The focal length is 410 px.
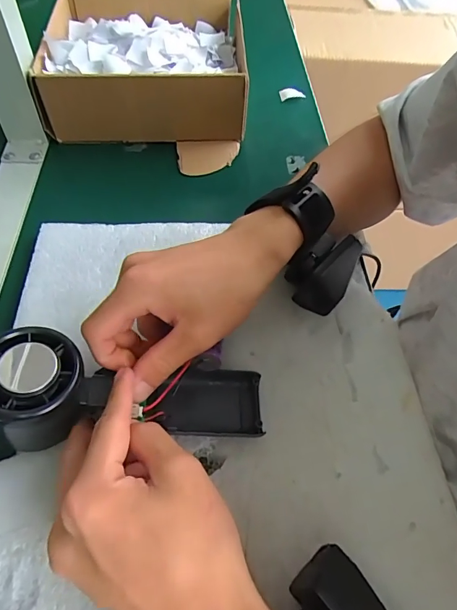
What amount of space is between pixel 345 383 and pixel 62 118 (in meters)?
0.35

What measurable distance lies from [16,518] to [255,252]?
0.20m

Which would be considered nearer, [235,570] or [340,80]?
[235,570]

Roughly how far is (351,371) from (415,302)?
103 mm

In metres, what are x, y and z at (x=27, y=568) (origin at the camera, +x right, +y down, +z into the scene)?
(-0.106, 0.137, 0.221)

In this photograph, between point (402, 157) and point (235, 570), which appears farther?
point (402, 157)

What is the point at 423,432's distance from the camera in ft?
0.88

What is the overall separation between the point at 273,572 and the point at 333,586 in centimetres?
3.2

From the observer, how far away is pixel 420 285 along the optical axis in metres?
0.35

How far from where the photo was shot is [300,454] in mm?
261

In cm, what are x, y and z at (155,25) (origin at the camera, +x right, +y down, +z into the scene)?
(-8.8, -33.7, 48.1)

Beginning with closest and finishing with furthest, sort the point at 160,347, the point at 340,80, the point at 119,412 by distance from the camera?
the point at 119,412, the point at 160,347, the point at 340,80

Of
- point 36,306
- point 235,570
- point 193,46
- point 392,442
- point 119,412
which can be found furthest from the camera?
point 193,46

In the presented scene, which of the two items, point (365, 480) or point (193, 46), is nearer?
point (365, 480)

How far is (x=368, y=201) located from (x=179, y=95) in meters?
0.20

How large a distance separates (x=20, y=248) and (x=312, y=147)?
301mm

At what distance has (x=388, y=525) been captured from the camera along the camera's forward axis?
240 mm

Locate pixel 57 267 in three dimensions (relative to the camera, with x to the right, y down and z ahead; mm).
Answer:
(-135, -30, 322)

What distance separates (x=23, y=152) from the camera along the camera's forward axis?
15.99 inches

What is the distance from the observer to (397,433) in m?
0.27

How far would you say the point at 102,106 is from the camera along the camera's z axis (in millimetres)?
380

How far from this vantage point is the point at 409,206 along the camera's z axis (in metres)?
0.35

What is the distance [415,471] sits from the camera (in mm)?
256
